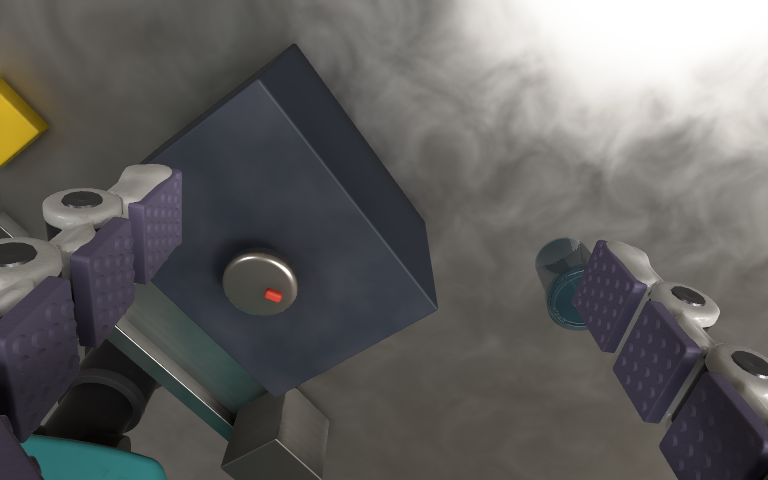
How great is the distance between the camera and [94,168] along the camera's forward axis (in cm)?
43.4

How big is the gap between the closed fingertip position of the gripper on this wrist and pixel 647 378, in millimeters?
73

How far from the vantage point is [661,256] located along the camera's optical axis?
1.554 ft

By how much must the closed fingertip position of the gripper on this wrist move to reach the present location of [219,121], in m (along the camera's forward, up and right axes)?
(0.134, 0.064, -0.091)

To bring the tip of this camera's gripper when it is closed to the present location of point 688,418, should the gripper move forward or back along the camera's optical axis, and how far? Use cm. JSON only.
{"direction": "back", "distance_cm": 4.5}

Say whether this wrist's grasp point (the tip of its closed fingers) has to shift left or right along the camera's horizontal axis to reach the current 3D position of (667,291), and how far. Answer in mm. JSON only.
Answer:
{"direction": "right", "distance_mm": 67}

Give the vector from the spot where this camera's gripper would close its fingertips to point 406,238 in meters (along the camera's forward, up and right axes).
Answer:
(0.217, 0.001, 0.014)

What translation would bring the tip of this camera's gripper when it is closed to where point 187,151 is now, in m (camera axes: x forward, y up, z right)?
(0.142, 0.049, -0.111)

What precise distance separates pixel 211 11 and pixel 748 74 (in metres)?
0.403

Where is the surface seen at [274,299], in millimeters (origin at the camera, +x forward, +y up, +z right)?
(302, -34, -63)

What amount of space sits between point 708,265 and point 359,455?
0.411m

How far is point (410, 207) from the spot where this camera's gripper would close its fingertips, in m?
0.286

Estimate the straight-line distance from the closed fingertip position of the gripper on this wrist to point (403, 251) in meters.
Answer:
0.193

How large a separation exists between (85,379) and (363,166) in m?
0.622

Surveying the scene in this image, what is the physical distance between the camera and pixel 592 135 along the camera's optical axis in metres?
0.421

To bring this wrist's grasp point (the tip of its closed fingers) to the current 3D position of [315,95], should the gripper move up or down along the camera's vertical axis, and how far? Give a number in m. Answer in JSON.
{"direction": "up", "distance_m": 0.098}

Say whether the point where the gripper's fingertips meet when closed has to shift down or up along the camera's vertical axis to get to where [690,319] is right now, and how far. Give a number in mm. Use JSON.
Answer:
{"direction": "down", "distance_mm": 18}

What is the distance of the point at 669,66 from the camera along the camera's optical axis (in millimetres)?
395

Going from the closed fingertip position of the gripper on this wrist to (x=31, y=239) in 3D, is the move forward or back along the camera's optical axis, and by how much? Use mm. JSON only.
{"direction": "back", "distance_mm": 52}

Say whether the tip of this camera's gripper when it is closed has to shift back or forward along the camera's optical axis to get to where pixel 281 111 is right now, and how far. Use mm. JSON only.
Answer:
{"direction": "forward", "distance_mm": 131}
